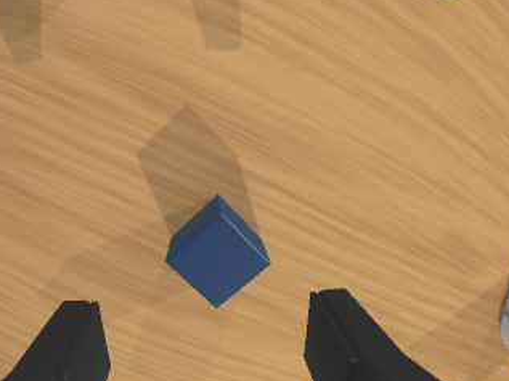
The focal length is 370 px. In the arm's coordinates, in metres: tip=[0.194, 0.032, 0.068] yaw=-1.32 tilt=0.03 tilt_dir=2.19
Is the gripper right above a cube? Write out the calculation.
Cube: pixel (217, 253)
Going straight down, the gripper lands at: (205, 274)
Gap right in the picture: about 0.004 m
Gap up in the picture: about 0.008 m
Picture right, in the arm's axes = (cos(yaw), sin(yaw)) = (cos(-1.32), sin(-1.32)) = (0.248, -0.969)
Picture up, in the arm's axes = (-sin(yaw), cos(yaw)) = (0.969, 0.248)
Move = gap right * picture right + gap up * picture up = 0.004 * (0.248, -0.969) + 0.008 * (0.969, 0.248) = (0.009, -0.002) m
New position = tip + move = (0.194, 0.032) + (0.009, -0.002) = (0.203, 0.030) m
Distance to move = sqrt(0.009^2 + (-0.002)^2) = 0.009 m
Lined up (within 0.02 m)? 0.009 < 0.02, so yes
